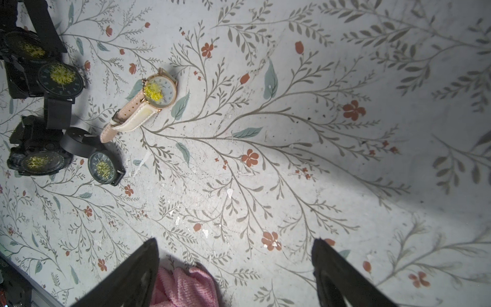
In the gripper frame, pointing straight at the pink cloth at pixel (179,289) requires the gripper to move down.
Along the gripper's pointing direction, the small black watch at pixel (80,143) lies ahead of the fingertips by 0.12 m.
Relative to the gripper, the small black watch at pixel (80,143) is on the left.
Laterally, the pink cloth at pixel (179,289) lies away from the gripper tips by 0.06 m left.
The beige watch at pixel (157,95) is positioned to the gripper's left.
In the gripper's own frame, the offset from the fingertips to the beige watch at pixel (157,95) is 0.08 m left, 0.06 m up and 0.11 m forward.
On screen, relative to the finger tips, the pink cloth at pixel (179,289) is lower.
